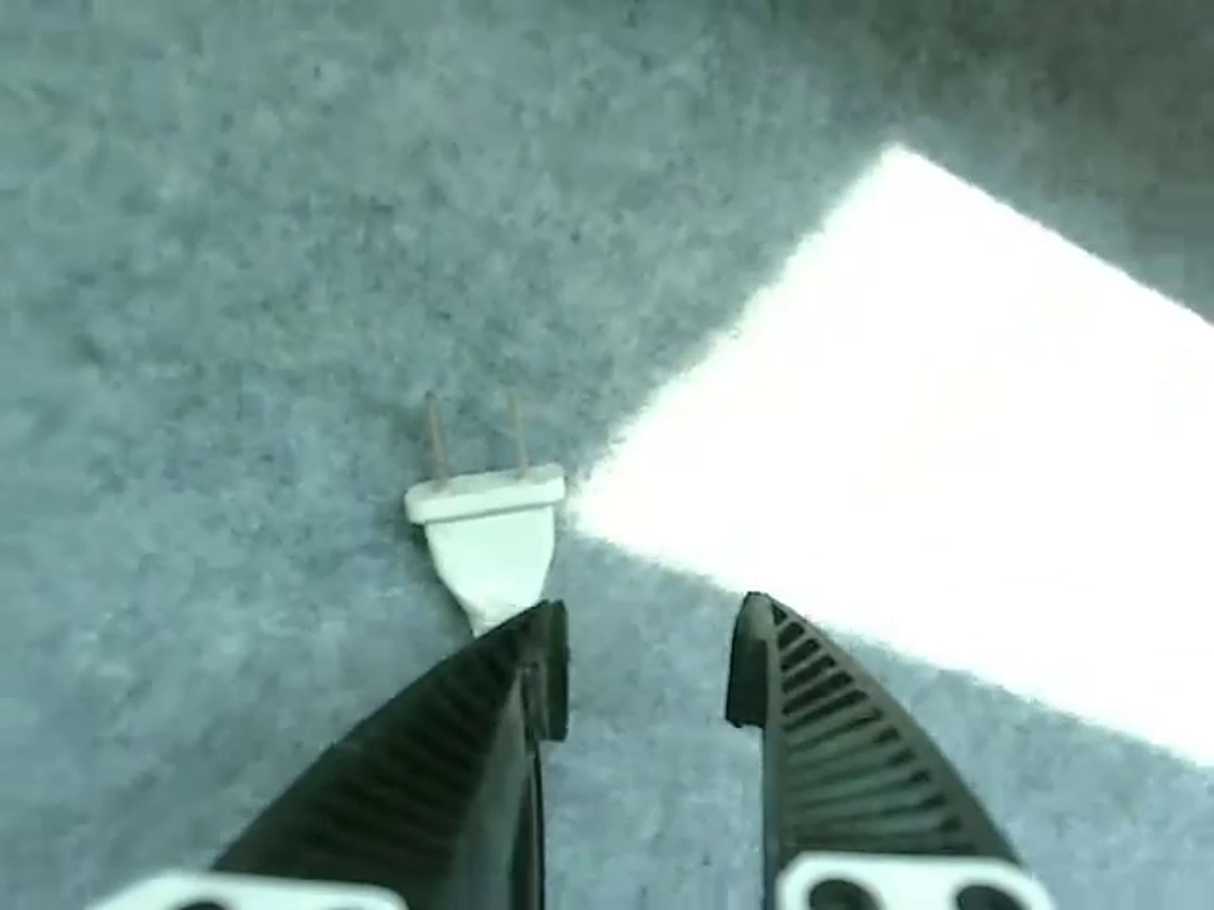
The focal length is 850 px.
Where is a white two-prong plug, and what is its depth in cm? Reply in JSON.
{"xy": [490, 522], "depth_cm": 13.3}
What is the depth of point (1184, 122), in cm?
19.1
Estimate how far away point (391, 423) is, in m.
0.139
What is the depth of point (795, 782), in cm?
8.9
